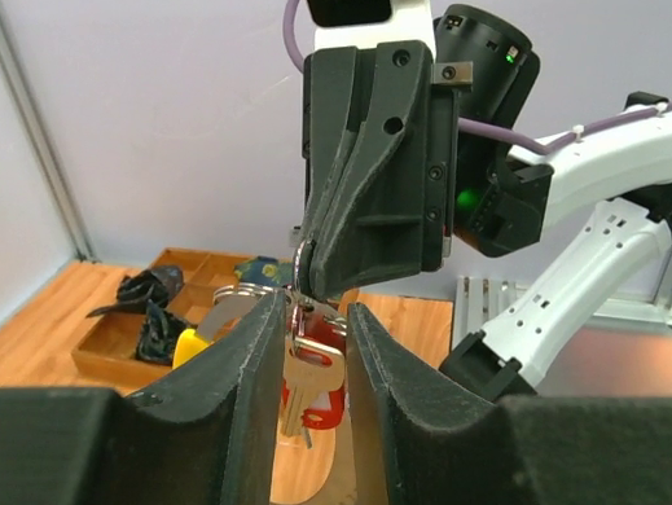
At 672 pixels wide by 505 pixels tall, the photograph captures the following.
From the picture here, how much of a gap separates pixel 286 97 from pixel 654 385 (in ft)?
2.039

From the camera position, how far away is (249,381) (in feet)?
0.283

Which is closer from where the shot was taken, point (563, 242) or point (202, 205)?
point (563, 242)

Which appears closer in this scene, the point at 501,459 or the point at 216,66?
the point at 501,459

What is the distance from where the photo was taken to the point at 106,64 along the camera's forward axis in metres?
0.769

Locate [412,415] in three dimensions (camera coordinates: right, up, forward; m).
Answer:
(0.010, -0.022, 0.068)

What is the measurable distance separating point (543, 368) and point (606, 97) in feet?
1.260

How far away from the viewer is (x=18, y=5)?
746mm

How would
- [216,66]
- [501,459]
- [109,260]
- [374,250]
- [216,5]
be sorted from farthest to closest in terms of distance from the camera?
[109,260] → [216,66] → [216,5] → [374,250] → [501,459]

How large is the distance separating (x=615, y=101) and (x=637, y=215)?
0.254 meters

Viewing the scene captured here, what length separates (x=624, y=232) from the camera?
0.477 meters

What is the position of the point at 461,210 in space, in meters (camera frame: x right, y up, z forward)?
(0.083, 0.028, 0.338)

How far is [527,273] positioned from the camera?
823 mm

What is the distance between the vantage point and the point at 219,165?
2.710 feet

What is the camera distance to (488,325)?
1.690 feet

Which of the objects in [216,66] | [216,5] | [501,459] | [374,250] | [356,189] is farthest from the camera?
[216,66]

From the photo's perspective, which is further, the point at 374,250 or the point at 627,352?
the point at 627,352

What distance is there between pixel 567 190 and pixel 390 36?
0.689ft

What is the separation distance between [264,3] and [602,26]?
1.396ft

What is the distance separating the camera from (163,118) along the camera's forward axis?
31.51 inches

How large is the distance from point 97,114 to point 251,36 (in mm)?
314

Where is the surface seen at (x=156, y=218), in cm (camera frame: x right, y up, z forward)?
(-33.3, 6.3, 91.9)

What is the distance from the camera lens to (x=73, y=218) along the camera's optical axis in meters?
0.950
